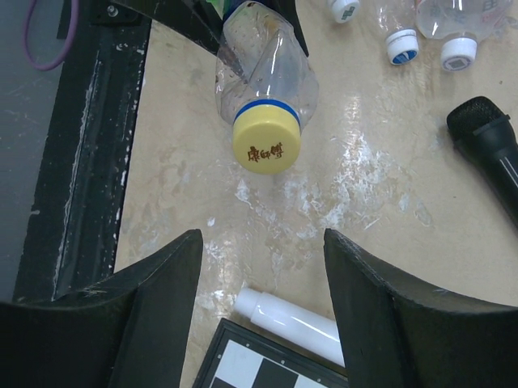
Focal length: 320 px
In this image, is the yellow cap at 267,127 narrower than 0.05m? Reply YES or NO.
YES
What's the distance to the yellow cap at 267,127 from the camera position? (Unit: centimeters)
12.7cm
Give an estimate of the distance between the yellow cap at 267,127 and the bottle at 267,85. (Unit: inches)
1.1in
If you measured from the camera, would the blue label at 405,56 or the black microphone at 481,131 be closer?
the black microphone
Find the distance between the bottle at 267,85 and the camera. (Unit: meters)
0.144m
